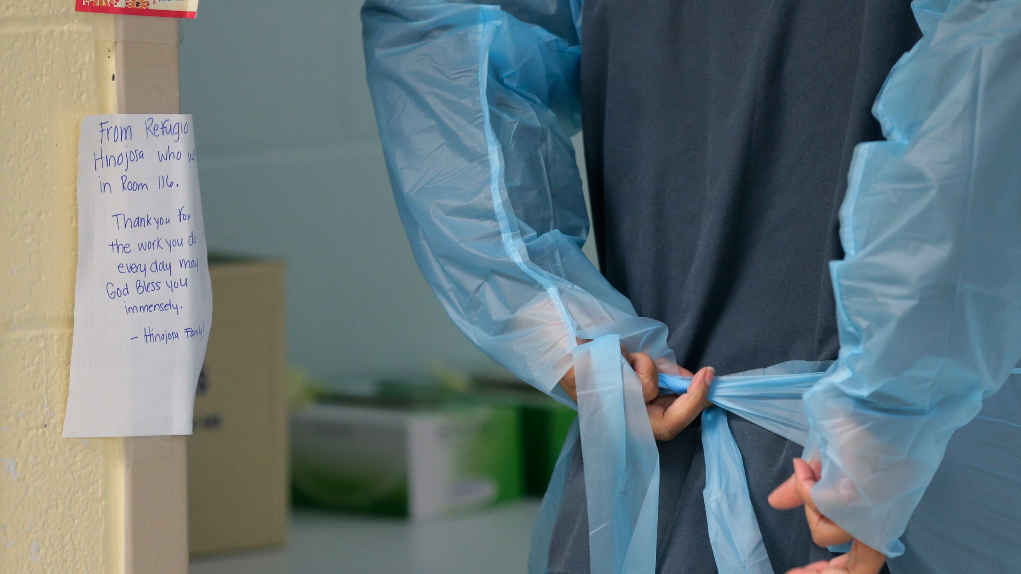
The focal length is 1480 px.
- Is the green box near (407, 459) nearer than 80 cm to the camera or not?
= No.
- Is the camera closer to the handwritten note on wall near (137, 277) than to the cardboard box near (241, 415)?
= Yes.
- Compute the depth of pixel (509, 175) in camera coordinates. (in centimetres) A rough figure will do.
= 107
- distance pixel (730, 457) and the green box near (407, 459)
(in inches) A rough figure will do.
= 26
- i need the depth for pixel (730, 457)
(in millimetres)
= 1011
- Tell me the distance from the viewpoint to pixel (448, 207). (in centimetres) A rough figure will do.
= 106
